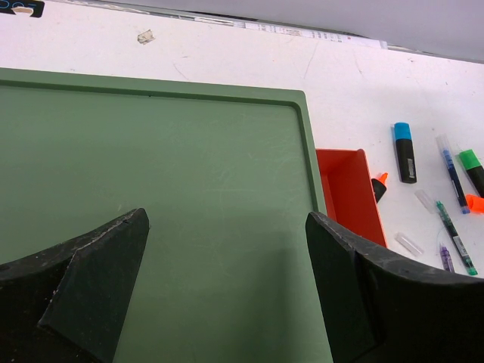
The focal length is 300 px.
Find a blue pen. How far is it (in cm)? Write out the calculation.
Location: (442, 143)
Edges: (440, 136), (467, 212)
Size in the image = sqrt((467 - 440)^2 + (212 - 136)^2) = 81 px
Physical size ≈ 14.2 cm
Distance from the camera = focal length * physical size / size in the image = 300 * 14.2 / 81 = 52.6 cm
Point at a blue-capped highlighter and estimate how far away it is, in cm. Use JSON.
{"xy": [404, 147], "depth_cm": 47.8}
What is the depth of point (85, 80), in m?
0.17
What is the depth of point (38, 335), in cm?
7.2
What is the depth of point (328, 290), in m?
0.12
